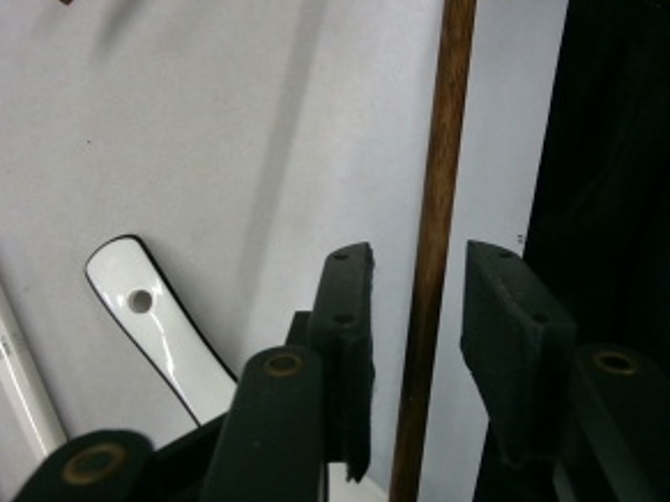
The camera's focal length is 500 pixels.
From the camera's viewpoint, the farther of the point at x=645, y=420 and the white handle seen at x=148, y=318 is the white handle seen at x=148, y=318.
The estimated depth of the point at x=576, y=480 from the camera is 66 mm.
The distance from the camera to the point at x=657, y=93 is 224 mm.
Straight-line distance, the white handle seen at x=148, y=318 to the point at x=645, y=420: 116 mm.
The distance from the camera to the point at x=374, y=457 comes out to 153 mm.
